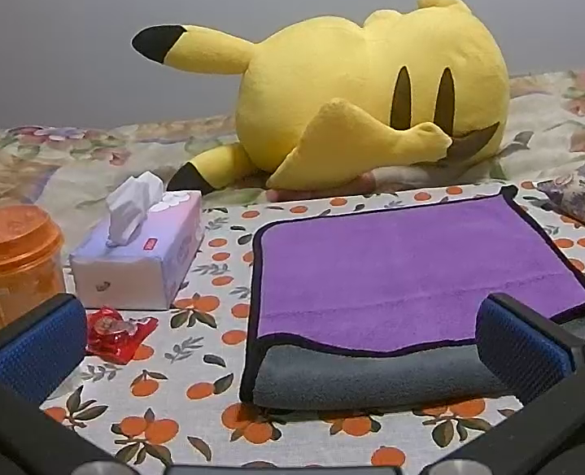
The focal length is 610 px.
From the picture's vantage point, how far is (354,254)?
1.958 ft

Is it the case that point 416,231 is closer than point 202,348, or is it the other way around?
point 202,348

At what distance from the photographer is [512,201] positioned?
659mm

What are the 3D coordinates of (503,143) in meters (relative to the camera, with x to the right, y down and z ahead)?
(0.323, -0.138, 0.880)

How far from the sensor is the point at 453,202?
0.682 m

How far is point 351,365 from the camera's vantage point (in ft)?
1.346

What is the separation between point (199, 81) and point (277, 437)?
161.2 cm

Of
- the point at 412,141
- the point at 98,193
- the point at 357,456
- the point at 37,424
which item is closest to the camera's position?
the point at 37,424

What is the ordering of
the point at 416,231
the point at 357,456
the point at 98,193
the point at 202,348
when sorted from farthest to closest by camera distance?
the point at 98,193
the point at 416,231
the point at 202,348
the point at 357,456

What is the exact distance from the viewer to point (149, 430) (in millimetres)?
394

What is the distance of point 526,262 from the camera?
0.542m

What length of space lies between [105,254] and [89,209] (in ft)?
1.064

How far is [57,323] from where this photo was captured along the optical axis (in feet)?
0.420

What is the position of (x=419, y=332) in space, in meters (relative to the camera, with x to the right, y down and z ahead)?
(0.099, 0.076, 0.467)

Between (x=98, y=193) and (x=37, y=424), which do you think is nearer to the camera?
(x=37, y=424)

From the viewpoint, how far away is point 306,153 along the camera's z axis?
73.5 centimetres

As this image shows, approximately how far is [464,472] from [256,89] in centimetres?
75.6

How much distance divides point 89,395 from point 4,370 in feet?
1.158

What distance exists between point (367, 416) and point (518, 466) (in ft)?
1.117

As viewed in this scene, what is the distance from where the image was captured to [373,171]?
82.6 cm

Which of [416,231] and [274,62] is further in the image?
[274,62]

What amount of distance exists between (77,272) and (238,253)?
17.5cm

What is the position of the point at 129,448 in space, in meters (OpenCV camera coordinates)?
(-0.107, 0.143, 0.378)
